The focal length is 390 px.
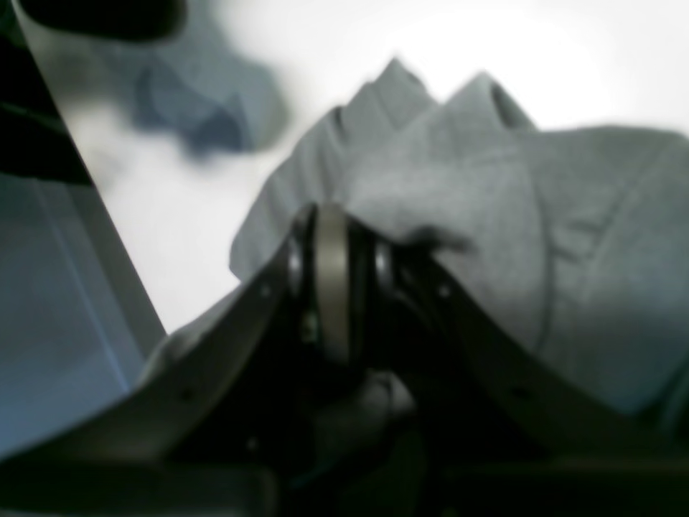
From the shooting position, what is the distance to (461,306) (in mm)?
81

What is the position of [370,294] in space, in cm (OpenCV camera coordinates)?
(0.6, 0.9, 9.6)

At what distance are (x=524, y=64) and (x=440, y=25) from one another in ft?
0.129

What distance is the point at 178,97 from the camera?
9.21 inches

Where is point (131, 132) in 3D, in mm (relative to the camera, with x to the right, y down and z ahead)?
(-137, -81, 254)

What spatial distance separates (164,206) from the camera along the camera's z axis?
0.246 metres

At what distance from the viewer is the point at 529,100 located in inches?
5.94

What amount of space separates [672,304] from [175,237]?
241 mm

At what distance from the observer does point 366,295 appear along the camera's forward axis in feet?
0.316

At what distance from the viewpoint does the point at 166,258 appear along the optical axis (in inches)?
9.80

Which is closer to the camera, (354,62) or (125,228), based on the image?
(354,62)

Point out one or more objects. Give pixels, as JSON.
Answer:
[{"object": "T-shirt", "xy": [605, 250]}]

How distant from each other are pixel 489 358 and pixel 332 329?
37mm

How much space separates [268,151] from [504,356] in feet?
0.564

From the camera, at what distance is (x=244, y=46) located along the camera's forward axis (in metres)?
0.210

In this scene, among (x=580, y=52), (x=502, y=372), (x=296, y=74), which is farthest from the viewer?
(x=296, y=74)

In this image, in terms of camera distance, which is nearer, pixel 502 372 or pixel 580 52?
pixel 502 372

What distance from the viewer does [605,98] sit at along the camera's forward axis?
13.9cm
